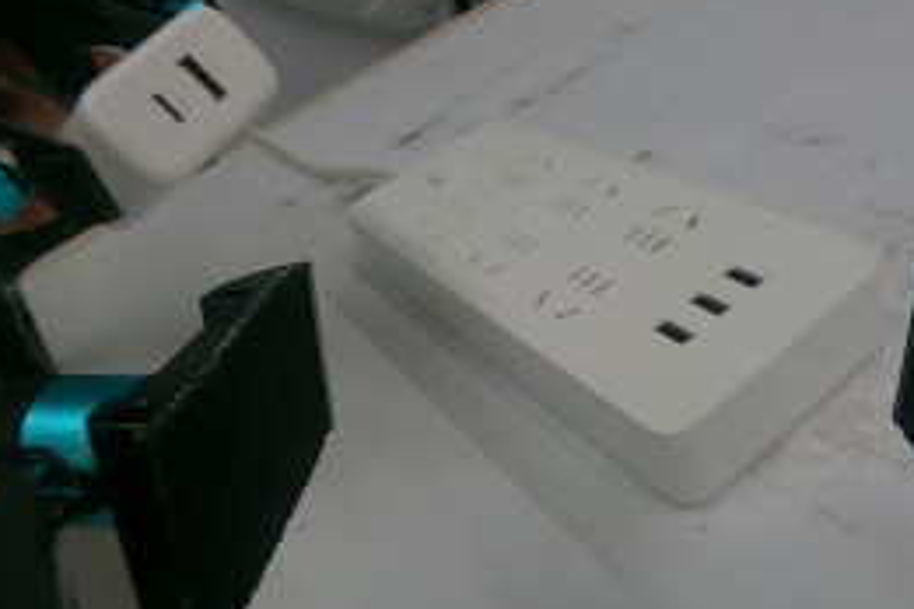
Which of the white plug adapter at (162, 110) and the power strip at (674, 309) is the camera farther from?
a. the power strip
b. the white plug adapter
a

Sanity check: how long is the white plug adapter at (162, 110) really?
a. 3.3 cm
b. 2.2 cm
c. 4.9 cm
d. 1.5 cm
c

